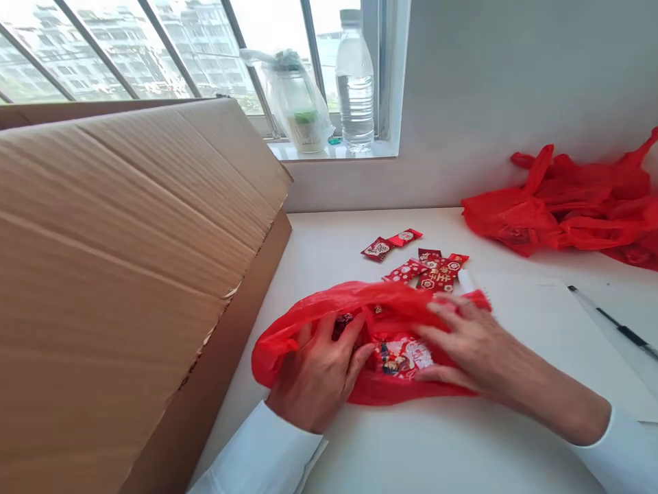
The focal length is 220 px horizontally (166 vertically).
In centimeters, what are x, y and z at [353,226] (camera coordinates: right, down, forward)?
(6.2, -6.3, 51.0)

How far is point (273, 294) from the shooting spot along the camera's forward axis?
362 mm

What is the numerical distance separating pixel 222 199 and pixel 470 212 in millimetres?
437

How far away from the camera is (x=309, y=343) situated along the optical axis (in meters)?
0.227

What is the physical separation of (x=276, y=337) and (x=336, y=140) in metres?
0.534

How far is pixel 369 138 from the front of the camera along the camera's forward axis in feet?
1.462

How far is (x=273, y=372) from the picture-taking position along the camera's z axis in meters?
0.223

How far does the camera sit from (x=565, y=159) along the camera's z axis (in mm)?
346

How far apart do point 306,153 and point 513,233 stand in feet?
1.541

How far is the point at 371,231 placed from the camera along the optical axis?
0.502 meters

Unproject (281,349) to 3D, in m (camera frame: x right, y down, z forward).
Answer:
(-0.035, 0.105, 0.179)

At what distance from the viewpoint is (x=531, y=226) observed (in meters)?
0.316

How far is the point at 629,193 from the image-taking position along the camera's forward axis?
11.42 inches

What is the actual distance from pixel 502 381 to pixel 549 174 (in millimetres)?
512

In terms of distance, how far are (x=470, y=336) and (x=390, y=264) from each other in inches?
8.41

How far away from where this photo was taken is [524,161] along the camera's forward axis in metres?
0.364

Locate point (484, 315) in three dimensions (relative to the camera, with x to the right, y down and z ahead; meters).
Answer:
(0.161, 0.095, 0.198)
